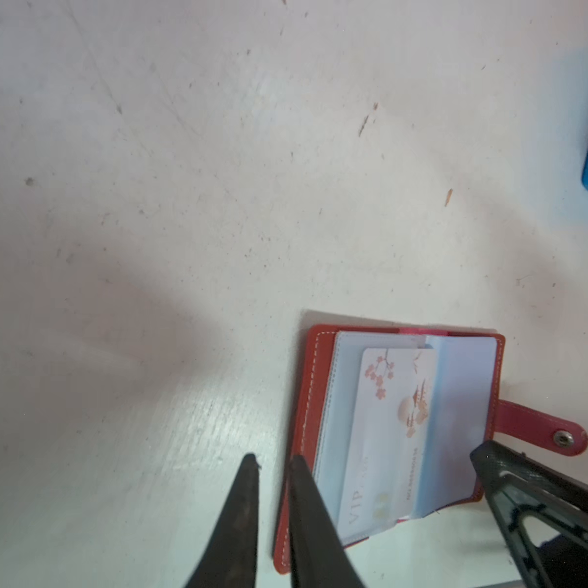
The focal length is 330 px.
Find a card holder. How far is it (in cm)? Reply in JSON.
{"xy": [471, 413], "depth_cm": 19.9}
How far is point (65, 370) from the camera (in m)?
0.100
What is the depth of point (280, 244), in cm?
13.0
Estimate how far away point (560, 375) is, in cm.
27.2
